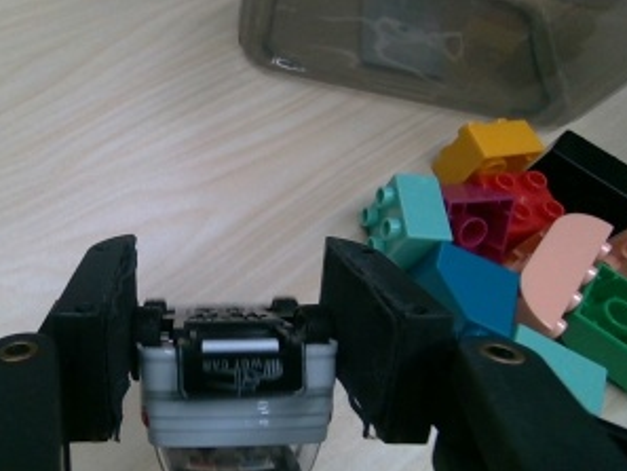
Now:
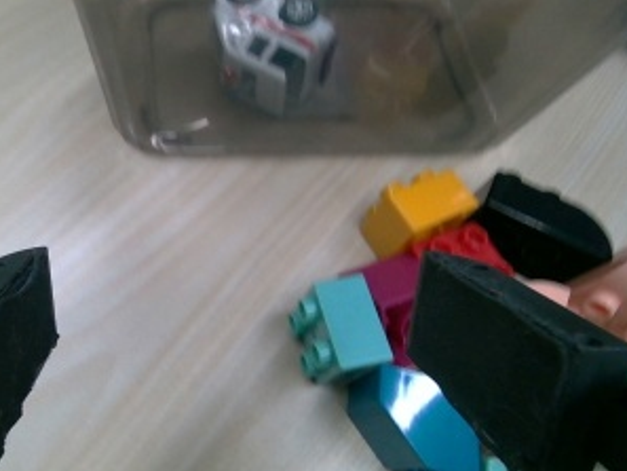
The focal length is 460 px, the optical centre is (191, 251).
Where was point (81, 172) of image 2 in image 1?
[203, 74]
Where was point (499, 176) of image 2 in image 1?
[566, 133]
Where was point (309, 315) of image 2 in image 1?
[386, 199]
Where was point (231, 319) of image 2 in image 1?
[311, 207]
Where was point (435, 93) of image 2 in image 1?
[526, 52]
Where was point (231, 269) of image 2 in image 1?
[317, 170]
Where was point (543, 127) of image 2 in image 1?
[613, 123]
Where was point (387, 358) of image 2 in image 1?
[447, 239]
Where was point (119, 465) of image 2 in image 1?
[203, 289]
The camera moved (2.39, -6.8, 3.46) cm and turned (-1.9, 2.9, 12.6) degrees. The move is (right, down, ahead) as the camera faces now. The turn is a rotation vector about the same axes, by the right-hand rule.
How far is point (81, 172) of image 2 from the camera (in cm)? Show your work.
Same point in image 1: (203, 74)
Lens distortion: small
With the camera's turn undone = (203, 74) rotated by (1.9, -2.9, -12.6) degrees = (139, 60)
Disparity in y = 60 - 172 = -112 px
Pixels from centre = 60 - 251 = -191 px
Depth = (focal length * move down - pixels from centre * move ahead) / disparity = (460 * (-6.8) - (-191) * 3.46) / (-112) = (-3128 - (-660.86)) / (-112) = -2467.14 / (-112) = 22.0 cm
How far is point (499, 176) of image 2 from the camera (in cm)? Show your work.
Same point in image 1: (566, 133)
Lens distortion: small
With the camera's turn undone = (566, 133) rotated by (1.9, -2.9, -12.6) degrees = (498, 47)
Disparity in y = 47 - 176 = -129 px
Pixels from centre = 47 - 251 = -204 px
Depth = (focal length * move down - pixels from centre * move ahead) / disparity = (460 * (-6.8) - (-204) * 3.46) / (-129) = (-3128 - (-705.84)) / (-129) = -2422.16 / (-129) = 18.8 cm
